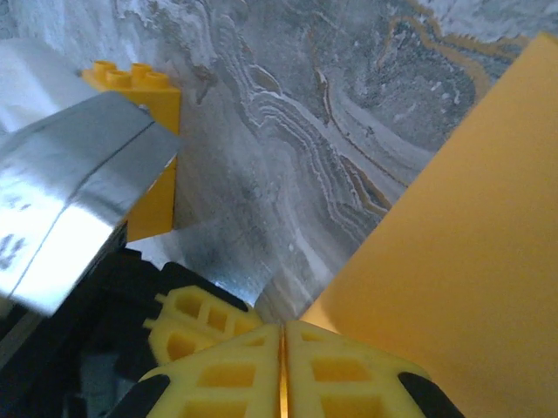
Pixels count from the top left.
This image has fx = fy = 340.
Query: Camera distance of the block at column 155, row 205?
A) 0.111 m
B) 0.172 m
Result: B
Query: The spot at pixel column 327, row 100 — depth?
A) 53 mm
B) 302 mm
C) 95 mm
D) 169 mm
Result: C
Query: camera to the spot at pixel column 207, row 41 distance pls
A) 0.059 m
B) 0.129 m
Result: B
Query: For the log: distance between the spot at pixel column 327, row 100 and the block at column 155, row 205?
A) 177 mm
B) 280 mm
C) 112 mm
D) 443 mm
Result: C
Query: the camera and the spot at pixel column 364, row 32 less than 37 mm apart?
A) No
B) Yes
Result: A
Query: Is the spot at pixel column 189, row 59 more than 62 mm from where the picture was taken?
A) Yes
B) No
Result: A
